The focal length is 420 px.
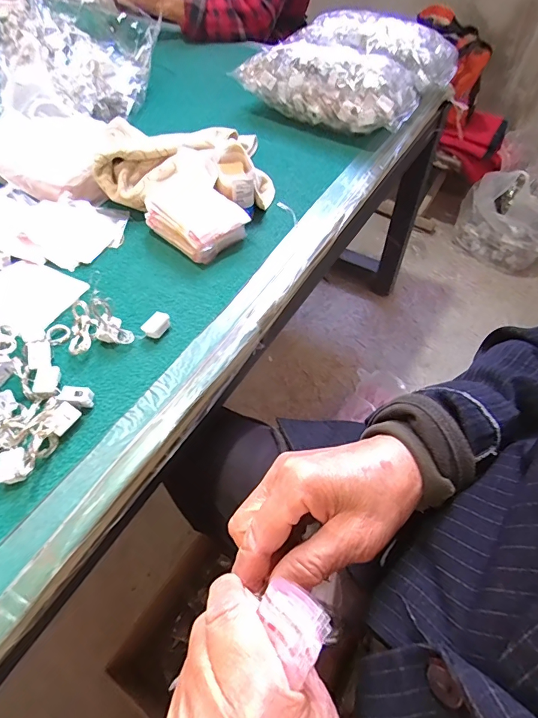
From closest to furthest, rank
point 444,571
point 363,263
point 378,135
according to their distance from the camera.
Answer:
1. point 444,571
2. point 378,135
3. point 363,263

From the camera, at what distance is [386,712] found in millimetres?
203

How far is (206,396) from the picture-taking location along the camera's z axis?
0.42 m

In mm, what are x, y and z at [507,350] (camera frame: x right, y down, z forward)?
(179, -7, 312)

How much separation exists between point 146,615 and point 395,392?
2.175ft

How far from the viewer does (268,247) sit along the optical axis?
21.54 inches

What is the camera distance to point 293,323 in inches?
48.91

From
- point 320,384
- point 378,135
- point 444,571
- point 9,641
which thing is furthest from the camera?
point 320,384

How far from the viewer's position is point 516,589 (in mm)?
178

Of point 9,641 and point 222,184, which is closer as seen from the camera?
point 9,641

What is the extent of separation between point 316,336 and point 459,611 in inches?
39.48

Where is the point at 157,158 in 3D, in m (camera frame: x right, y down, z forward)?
(-0.150, -0.272, 0.567)

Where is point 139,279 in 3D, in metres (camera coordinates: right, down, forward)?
(-0.157, -0.097, 0.509)

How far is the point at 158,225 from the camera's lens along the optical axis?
1.767 ft

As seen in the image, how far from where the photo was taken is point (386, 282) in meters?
1.26

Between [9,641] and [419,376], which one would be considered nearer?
[9,641]

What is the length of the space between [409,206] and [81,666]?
1200 millimetres

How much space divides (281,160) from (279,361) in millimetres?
571

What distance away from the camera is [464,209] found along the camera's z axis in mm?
1395

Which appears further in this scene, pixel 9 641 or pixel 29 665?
pixel 29 665

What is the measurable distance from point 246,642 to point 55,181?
1.939ft

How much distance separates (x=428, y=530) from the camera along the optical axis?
0.816ft

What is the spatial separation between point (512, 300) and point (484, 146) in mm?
482
